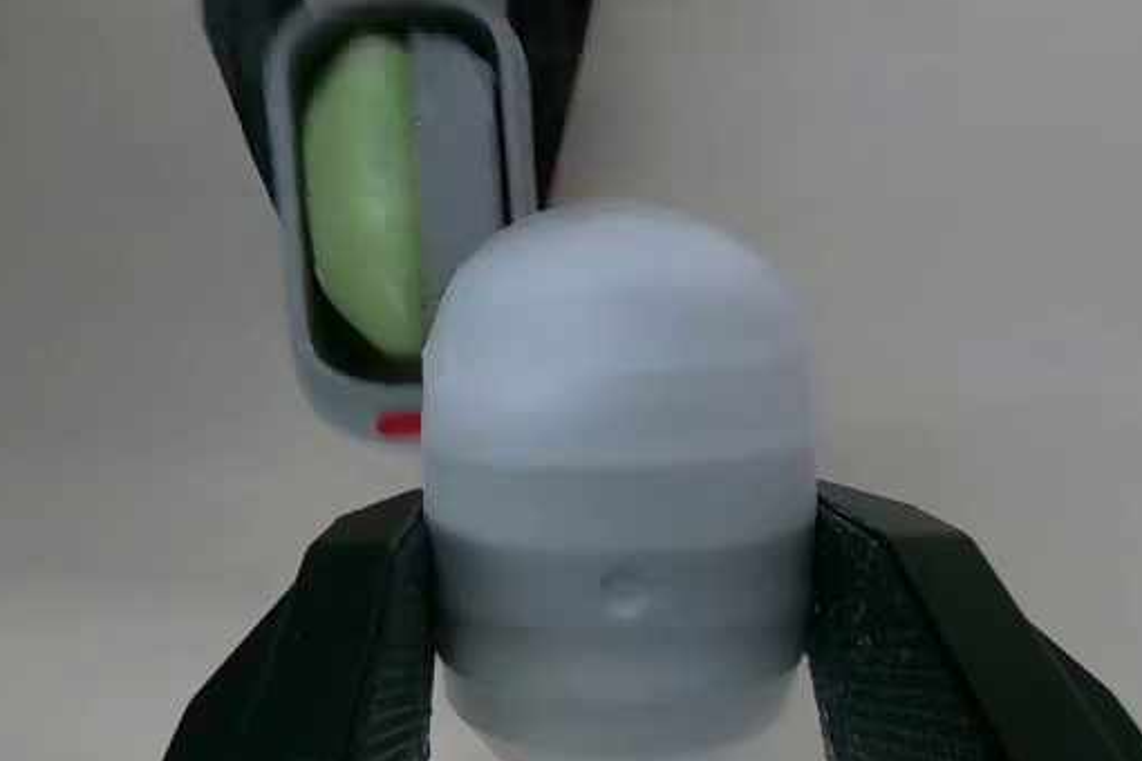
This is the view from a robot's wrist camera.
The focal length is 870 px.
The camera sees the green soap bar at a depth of 124 mm.
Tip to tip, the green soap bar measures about 43 mm.
